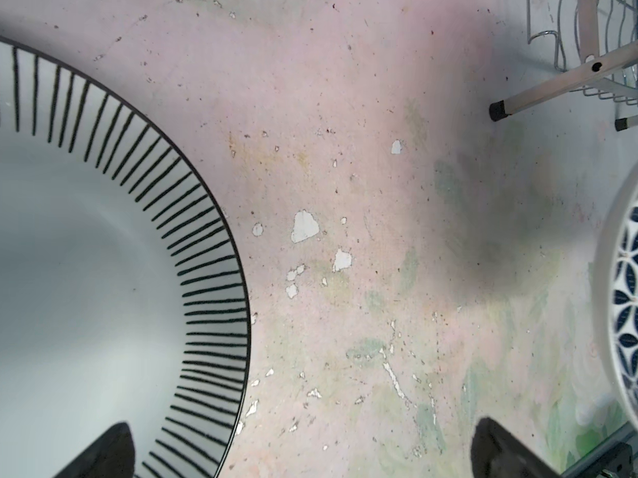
Getting the TCP in line with the black-striped plate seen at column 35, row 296 takes 4.3in left and 0.1in up.
